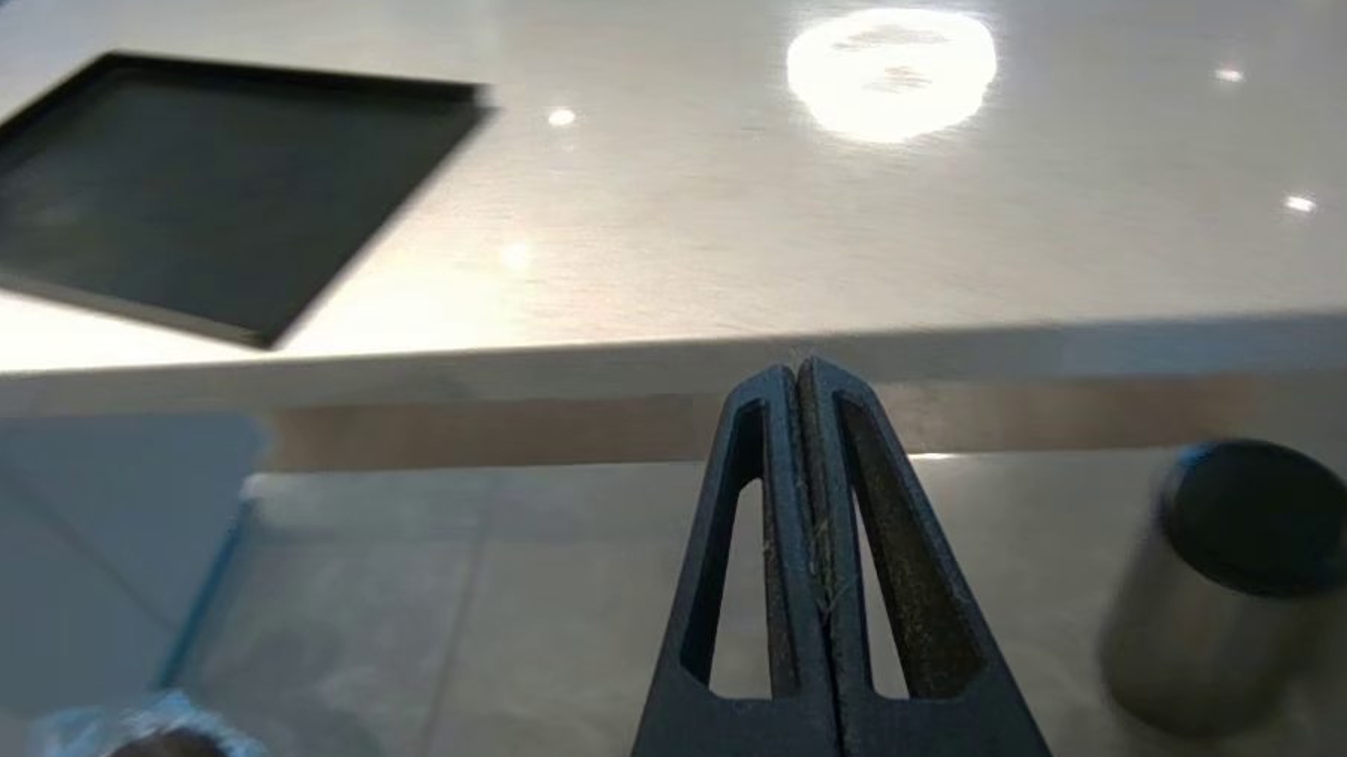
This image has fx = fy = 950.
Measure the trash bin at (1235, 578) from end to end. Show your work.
True size ~ 34.7 cm
Edges: (1161, 727), (1298, 453)
Size in pixels = sqrt((1298 - 1161)**2 + (727 - 453)**2) = 306 px
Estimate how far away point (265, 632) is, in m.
1.31
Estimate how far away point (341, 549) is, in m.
1.38
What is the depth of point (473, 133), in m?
0.60
